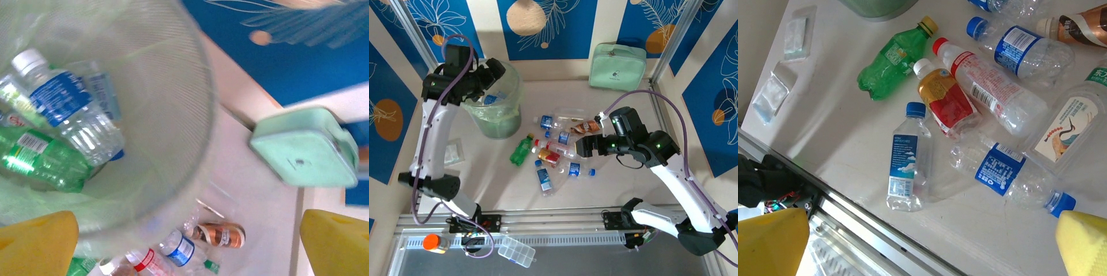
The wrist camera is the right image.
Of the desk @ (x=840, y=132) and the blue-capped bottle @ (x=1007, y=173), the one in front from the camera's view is the blue-capped bottle.
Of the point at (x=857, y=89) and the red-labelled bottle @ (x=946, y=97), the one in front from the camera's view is the red-labelled bottle @ (x=946, y=97).
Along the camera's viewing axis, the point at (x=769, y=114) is 61 centimeters out.
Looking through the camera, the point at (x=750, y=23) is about 65 centimeters away.
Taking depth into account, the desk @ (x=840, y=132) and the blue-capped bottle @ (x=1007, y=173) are 34 centimeters apart.
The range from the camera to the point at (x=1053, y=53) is 29 centimeters.
